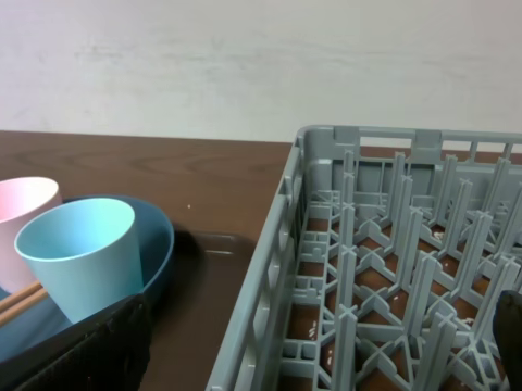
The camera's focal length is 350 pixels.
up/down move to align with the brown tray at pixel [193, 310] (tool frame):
Down: 14.5 cm
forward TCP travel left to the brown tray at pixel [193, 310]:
16.1 cm
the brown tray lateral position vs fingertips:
Left: 10.5 cm
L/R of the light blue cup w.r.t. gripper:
Left
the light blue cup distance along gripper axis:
16.8 cm
